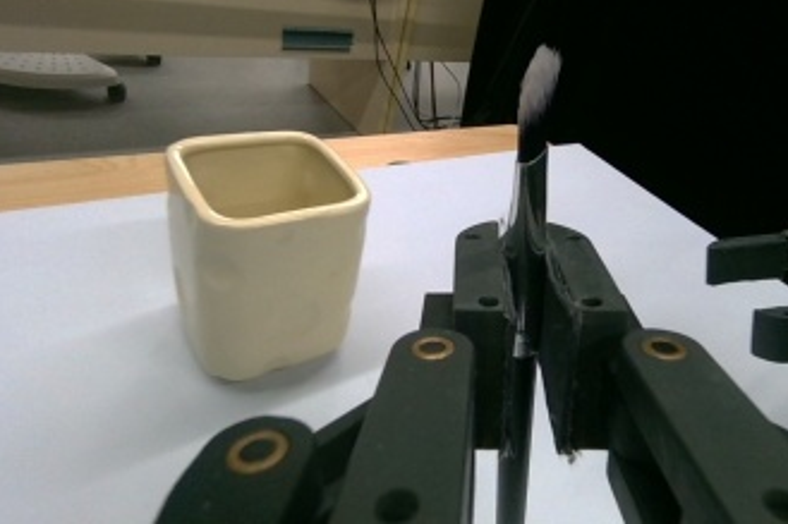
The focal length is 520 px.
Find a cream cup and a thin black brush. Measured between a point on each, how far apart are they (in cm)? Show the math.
Cream cup: at (267, 245), depth ~ 22.5 cm
Thin black brush: at (528, 226), depth ~ 8.9 cm
Gap across the image ~ 9.7 cm
Depth gap = 22.5 - 8.9 = 13.6 cm
Straight-line distance = sqrt(gap across the image**2 + depth gap**2) = sqrt(9.7**2 + 13.6**2) = 16.7 cm
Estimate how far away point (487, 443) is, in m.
0.084
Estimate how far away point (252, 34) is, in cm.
136.5
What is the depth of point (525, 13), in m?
1.405
